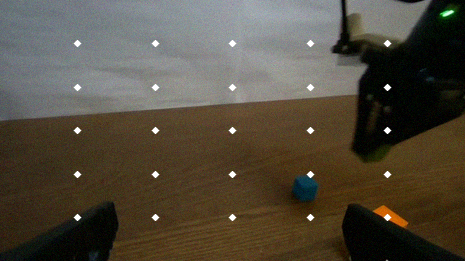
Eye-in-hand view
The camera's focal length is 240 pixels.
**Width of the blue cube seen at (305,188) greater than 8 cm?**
No

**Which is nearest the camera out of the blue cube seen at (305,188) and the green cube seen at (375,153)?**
The green cube

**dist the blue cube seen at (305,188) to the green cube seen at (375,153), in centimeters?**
12.0 cm

